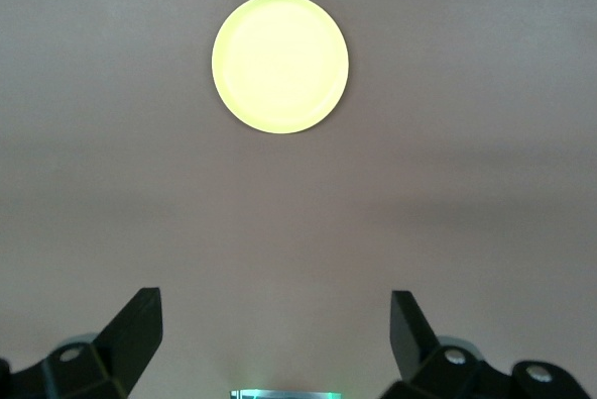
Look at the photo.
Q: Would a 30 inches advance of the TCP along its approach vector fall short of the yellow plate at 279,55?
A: nope
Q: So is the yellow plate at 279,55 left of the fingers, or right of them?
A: left
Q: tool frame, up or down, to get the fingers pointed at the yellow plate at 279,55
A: up
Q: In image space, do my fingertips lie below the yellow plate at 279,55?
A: yep
